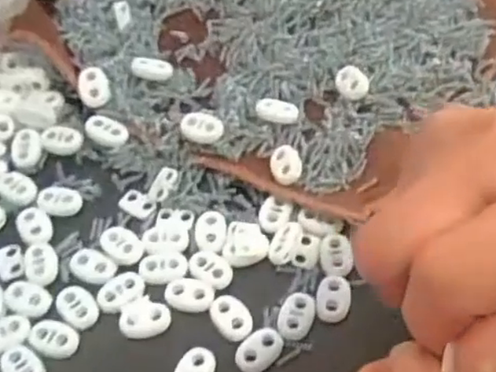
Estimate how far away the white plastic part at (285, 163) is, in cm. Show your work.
Opposite edges: (285, 145), (285, 185)
Physical size ~ 2.1 cm
Apparent size = 185 - 145 = 40 px
Focal length ~ 630 px
Distance from the camera = focal length * physical size / apparent size = 630 * 2.1 / 40 = 33.1 cm
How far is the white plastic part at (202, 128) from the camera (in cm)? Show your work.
Opposite edges: (179, 128), (224, 128)
Physical size ~ 2.3 cm
Apparent size = 224 - 179 = 45 px
Distance from the camera = focal length * physical size / apparent size = 630 * 2.3 / 45 = 32.2 cm
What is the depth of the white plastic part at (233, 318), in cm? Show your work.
Opposite edges: (215, 299), (247, 336)
Physical size ~ 2.2 cm
Apparent size = sqrt((247 - 215)**2 + (336 - 299)**2) = 49 px
Distance from the camera = focal length * physical size / apparent size = 630 * 2.2 / 49 = 28.3 cm
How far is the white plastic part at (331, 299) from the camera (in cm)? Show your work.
Opposite edges: (333, 275), (333, 323)
Physical size ~ 2.2 cm
Apparent size = 323 - 275 = 48 px
Distance from the camera = focal length * physical size / apparent size = 630 * 2.2 / 48 = 28.9 cm
